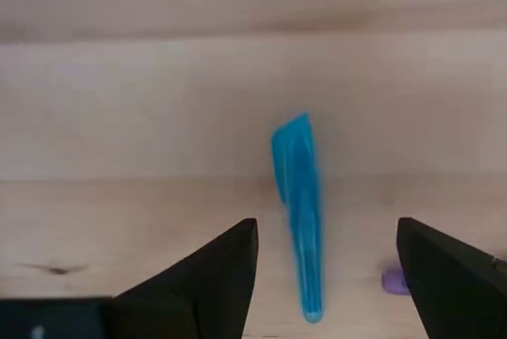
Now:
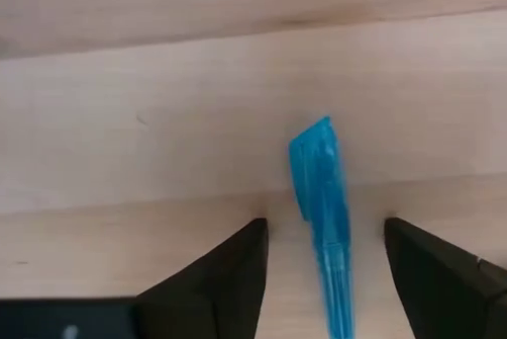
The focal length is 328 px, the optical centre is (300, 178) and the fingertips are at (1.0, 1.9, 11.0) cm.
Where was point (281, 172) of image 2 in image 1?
[267, 159]
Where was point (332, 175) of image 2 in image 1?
[308, 166]
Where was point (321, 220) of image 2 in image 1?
[298, 204]
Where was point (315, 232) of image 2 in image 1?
[292, 214]
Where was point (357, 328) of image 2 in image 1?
[326, 302]
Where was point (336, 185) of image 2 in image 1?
[312, 175]
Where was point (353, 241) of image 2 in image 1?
[325, 225]
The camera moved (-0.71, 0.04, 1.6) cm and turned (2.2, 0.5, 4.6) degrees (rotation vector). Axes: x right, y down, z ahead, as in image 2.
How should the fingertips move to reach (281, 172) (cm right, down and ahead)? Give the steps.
Match in image 1: (267, 159)
Lens distortion: small
Corrected for the turn = (267, 159) rotated by (-2.2, -0.5, -4.6) degrees = (263, 174)
Parallax in x = 263 - 281 = -18 px
Pixels from centre = 263 - 300 = -37 px
Depth = (focal length * move right - pixels from centre * move ahead) / parallax = (328 * (-0.71) - (-37) * 1.6) / (-18) = (-232.88 - (-59.2)) / (-18) = -173.68 / (-18) = 9.6 cm
Right of the camera = (x - centre x) * depth / focal length = (281 - 300) * 9.6 / 328 = -0.6 cm
Down from the camera = (y - centre y) * depth / focal length = (172 - 178) * 9.6 / 328 = -0.2 cm
From the fingertips = (right, down, depth) - fingertips = (-0.6, -0.2, 9.6) - (1.0, 1.9, 11.0) = (-1.6, -2.1, -1.4) cm
Between the fingers? no
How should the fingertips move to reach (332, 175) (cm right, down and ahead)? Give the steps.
Match in image 1: (308, 166)
Lens distortion: small
Corrected for the turn = (308, 166) rotated by (-2.2, -0.5, -4.6) degrees = (305, 178)
Parallax in x = 305 - 332 = -27 px
Pixels from centre = 305 - 300 = 5 px
Depth = (focal length * move right - pixels from centre * move ahead) / parallax = (328 * (-0.71) - 5 * 1.6) / (-27) = (-232.88 - 8) / (-27) = -240.88 / (-27) = 8.9 cm
Right of the camera = (x - centre x) * depth / focal length = (332 - 300) * 8.9 / 328 = 0.9 cm
Down from the camera = (y - centre y) * depth / focal length = (175 - 178) * 8.9 / 328 = -0.1 cm
From the fingertips = (right, down, depth) - fingertips = (0.9, -0.1, 8.9) - (1.0, 1.9, 11.0) = (-0.1, -2.0, -2.1) cm
Between the fingers? no
